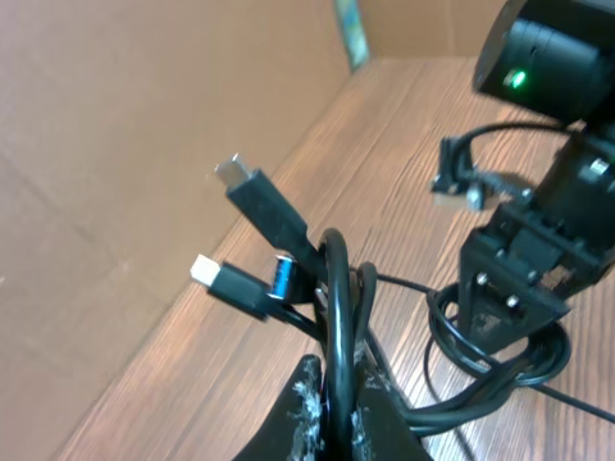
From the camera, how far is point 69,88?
1.705 feet

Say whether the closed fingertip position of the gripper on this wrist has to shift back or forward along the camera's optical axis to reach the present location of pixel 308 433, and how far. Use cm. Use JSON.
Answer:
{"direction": "back", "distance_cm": 3.2}

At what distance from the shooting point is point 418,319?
520 mm

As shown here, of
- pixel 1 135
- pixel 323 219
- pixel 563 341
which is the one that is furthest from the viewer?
pixel 323 219

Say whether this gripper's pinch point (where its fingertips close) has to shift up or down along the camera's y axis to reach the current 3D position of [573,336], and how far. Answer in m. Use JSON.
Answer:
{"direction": "down", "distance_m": 0.084}

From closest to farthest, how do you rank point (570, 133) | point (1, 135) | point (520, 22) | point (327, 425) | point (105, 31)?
point (327, 425)
point (520, 22)
point (570, 133)
point (1, 135)
point (105, 31)

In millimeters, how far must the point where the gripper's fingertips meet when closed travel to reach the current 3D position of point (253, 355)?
506

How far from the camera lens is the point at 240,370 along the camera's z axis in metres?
0.566

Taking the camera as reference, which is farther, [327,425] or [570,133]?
[570,133]

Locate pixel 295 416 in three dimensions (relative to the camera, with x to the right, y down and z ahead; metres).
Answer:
(-0.002, 0.029, 0.066)

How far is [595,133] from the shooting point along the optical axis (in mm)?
217

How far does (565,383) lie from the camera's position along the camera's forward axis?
0.411m

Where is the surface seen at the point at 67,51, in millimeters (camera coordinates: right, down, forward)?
(-279, -209, 509)

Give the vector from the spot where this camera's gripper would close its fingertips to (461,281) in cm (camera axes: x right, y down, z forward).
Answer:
(8.9, -0.2, 15.7)

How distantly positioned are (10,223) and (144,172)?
17.2cm

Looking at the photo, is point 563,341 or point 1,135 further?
point 1,135

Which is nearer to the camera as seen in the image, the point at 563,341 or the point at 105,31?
the point at 563,341

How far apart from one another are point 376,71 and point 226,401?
2.514ft

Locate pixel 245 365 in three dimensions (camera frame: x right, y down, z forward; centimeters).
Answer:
(-8.2, 18.2, 56.9)

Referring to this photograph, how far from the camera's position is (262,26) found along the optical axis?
2.412ft

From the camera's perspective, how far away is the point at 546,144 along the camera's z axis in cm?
63.3

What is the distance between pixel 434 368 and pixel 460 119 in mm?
474

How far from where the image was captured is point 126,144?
587 mm

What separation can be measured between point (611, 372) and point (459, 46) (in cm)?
71.3

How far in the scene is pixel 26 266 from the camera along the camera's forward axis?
1.711 feet

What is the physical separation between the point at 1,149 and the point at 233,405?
0.395 m

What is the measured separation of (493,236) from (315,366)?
188 mm
